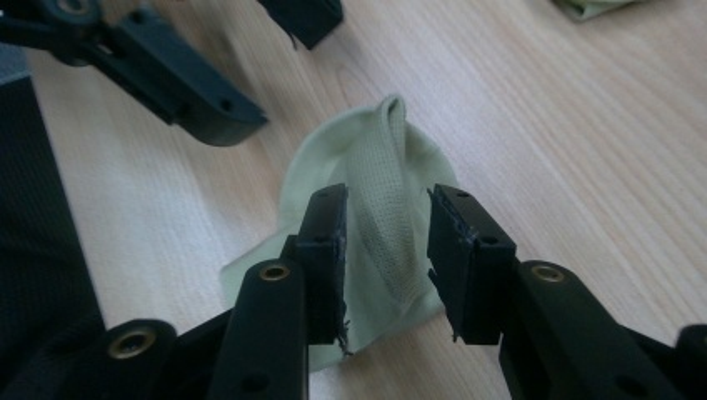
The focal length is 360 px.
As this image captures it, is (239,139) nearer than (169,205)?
Yes

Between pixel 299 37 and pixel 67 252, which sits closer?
pixel 299 37

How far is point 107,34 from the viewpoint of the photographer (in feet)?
0.295

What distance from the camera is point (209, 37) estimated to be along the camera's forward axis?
0.558ft

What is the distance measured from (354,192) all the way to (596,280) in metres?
0.101

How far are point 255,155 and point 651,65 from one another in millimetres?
182

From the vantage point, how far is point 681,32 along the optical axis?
0.556 feet

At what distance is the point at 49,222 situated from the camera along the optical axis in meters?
0.185

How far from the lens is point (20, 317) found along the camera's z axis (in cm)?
16.9

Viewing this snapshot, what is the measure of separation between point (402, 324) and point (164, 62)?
0.105m

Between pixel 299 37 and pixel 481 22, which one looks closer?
pixel 299 37

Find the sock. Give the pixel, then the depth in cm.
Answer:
[379,177], 10.1 cm

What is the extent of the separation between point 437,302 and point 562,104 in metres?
0.108

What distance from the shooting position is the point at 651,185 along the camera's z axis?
146mm

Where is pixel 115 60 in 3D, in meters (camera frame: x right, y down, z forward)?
(-0.062, -0.036, 0.093)

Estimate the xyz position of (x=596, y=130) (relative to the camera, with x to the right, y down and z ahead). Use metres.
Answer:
(0.104, -0.029, 0.154)

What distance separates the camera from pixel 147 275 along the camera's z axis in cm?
13.5

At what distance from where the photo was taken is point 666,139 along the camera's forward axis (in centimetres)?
15.3
